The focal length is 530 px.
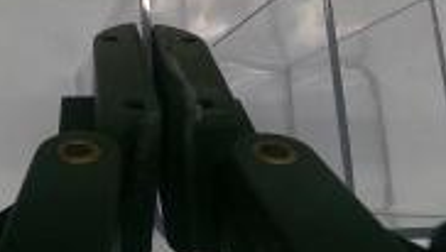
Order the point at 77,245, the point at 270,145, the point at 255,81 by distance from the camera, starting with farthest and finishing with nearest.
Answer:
the point at 255,81 > the point at 270,145 > the point at 77,245

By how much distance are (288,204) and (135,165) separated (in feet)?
0.083

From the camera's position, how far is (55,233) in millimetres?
60

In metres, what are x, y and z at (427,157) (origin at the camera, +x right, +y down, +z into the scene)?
(0.084, 0.012, 0.250)

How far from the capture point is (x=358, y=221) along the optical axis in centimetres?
6.9

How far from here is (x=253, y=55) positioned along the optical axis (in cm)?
21.1

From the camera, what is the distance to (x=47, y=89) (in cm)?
18.9

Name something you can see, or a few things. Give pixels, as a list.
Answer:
- clear plastic organizer (373, 77)

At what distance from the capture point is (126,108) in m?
0.084

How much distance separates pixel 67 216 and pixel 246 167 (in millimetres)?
26

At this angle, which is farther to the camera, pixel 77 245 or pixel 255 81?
pixel 255 81

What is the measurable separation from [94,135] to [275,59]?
0.149 meters

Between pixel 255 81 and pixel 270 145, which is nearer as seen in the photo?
pixel 270 145

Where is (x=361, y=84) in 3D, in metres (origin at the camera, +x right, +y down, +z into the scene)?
(0.057, -0.018, 0.241)

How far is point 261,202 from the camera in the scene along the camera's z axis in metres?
0.070

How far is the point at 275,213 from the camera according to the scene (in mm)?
68

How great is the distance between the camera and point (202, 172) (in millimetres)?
85

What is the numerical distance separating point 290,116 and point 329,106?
0.70 inches
